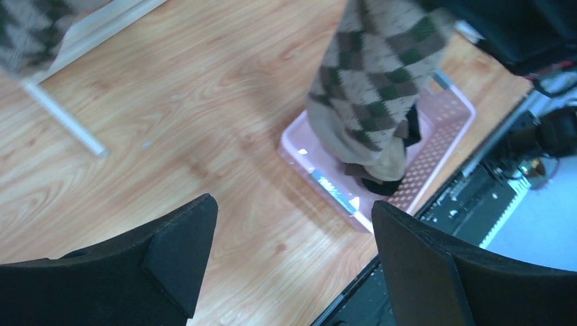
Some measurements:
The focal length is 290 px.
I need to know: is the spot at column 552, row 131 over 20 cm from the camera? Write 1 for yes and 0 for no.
1
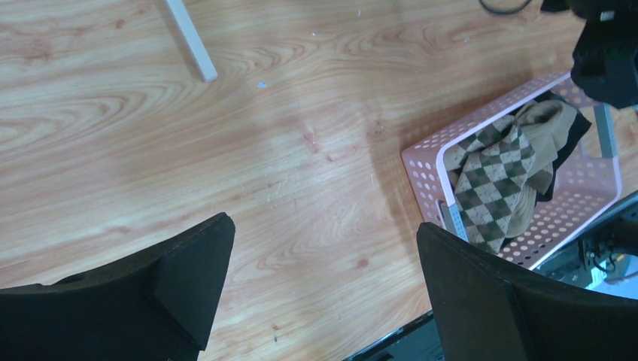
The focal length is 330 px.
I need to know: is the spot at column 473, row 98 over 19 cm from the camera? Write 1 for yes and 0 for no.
1
